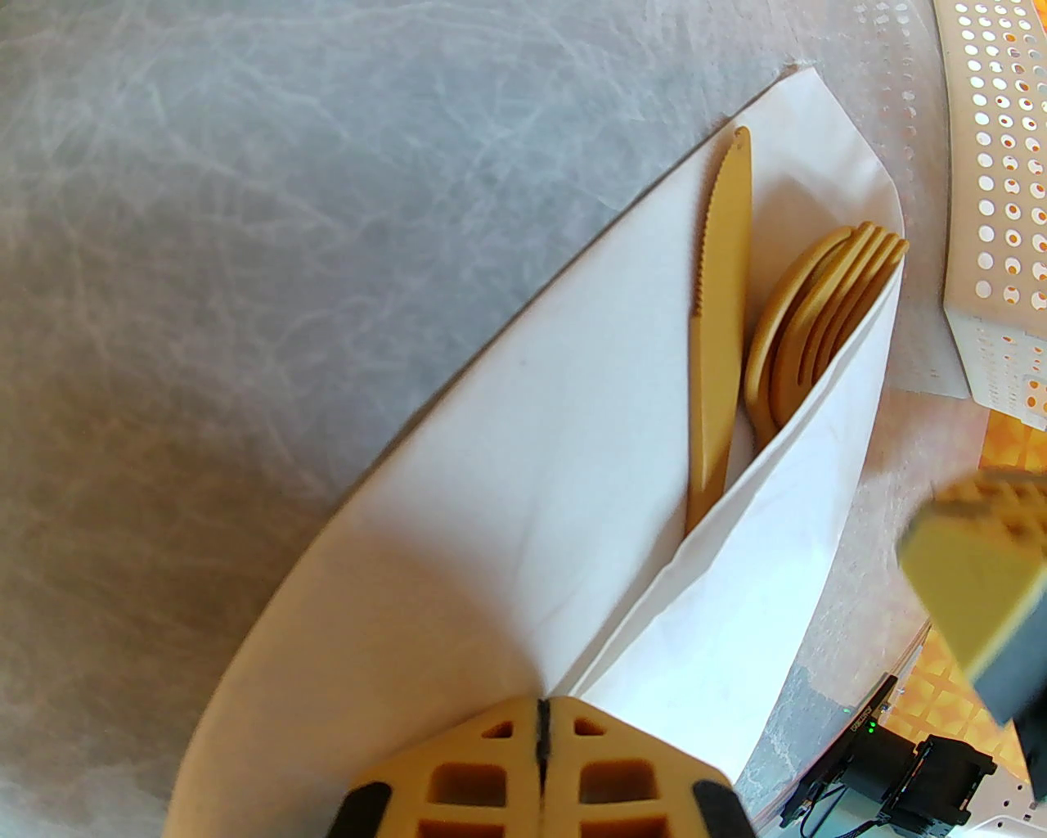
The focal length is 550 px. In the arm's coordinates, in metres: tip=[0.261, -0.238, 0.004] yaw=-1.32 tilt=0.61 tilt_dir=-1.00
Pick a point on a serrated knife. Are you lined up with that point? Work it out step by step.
Serrated knife: pixel (725, 327)
Going straight down, the gripper lands at: (496, 689)
Error right in the image ~ 0.042 m
Error up in the image ~ 0.063 m
Image right, in the arm's axes = (cos(yaw), sin(yaw)) = (cos(-1.32), sin(-1.32)) = (0.248, -0.969)
Image up, in the arm's axes = (-sin(yaw), cos(yaw)) = (0.969, 0.248)
Move = error right * image right + error up * image up = 0.042 * (0.248, -0.969) + 0.063 * (0.969, 0.248) = (0.071, -0.025) m
New position = tip + move = (0.261, -0.238) + (0.071, -0.025) = (0.332, -0.263) m
Distance to move = sqrt(0.071**2 + (-0.025)**2) = 0.075 m
Lined up (within 0.02 m)? 0.075 >= 0.02, so no
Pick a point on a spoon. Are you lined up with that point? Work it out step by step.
Spoon: pixel (760, 376)
Going straight down, the gripper lands at: (496, 689)
Error right in the image ~ 0.052 m
Error up in the image ~ 0.054 m
Image right, in the arm's axes = (cos(yaw), sin(yaw)) = (cos(-1.32), sin(-1.32)) = (0.248, -0.969)
Image up, in the arm's axes = (-sin(yaw), cos(yaw)) = (0.969, 0.248)
Move = error right * image right + error up * image up = 0.052 * (0.248, -0.969) + 0.054 * (0.969, 0.248) = (0.065, -0.037) m
New position = tip + move = (0.261, -0.238) + (0.065, -0.037) = (0.326, -0.275) m
Distance to move = sqrt(0.065**2 + (-0.037)**2) = 0.075 m
Lined up (within 0.02 m)? 0.075 >= 0.02, so no
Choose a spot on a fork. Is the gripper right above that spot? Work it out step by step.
Fork: pixel (851, 294)
Going straight down, the gripper lands at: (496, 689)
Error right in the image ~ 0.071 m
Error up in the image ~ 0.072 m
Image right, in the arm's axes = (cos(yaw), sin(yaw)) = (cos(-1.32), sin(-1.32)) = (0.248, -0.969)
Image up, in the arm's axes = (-sin(yaw), cos(yaw)) = (0.969, 0.248)
Move = error right * image right + error up * image up = 0.071 * (0.248, -0.969) + 0.072 * (0.969, 0.248) = (0.087, -0.051) m
New position = tip + move = (0.261, -0.238) + (0.087, -0.051) = (0.348, -0.289) m
Distance to move = sqrt(0.087**2 + (-0.051)**2) = 0.101 m
Lined up (within 0.02 m)? 0.101 >= 0.02, so no
